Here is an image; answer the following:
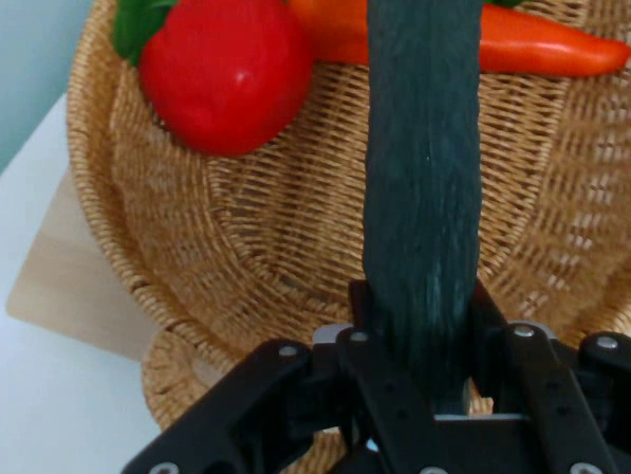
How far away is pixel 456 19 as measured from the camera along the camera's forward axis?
0.533 feet

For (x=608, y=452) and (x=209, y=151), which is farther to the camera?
(x=209, y=151)

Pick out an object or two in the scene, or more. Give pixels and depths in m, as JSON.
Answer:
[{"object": "dark green cucumber", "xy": [424, 181], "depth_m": 0.164}, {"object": "red tomato", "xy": [227, 67], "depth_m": 0.294}, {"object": "orange carrot", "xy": [536, 42], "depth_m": 0.322}, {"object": "white bench", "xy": [39, 413], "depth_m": 0.306}, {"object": "wicker basket", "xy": [238, 255], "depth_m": 0.318}]

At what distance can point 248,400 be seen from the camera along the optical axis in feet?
0.41

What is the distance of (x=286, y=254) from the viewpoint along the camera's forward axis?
321mm

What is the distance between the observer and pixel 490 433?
0.377 feet

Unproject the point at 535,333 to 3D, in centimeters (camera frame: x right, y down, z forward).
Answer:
(4.9, 2.2, 14.5)

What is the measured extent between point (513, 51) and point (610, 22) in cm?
6.1

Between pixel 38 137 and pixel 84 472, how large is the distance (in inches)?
6.92

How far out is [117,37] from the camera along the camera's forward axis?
0.31 meters

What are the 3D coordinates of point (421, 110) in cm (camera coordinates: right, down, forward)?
(2.7, -3.2, 16.3)

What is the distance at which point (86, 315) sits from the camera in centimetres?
31.8

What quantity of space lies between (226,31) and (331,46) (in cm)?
5.8

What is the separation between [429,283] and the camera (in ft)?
0.55

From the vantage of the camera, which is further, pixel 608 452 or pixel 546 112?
pixel 546 112

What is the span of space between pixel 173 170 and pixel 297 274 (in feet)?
0.27

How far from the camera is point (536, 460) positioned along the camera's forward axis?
0.11 metres

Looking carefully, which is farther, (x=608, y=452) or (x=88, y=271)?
(x=88, y=271)
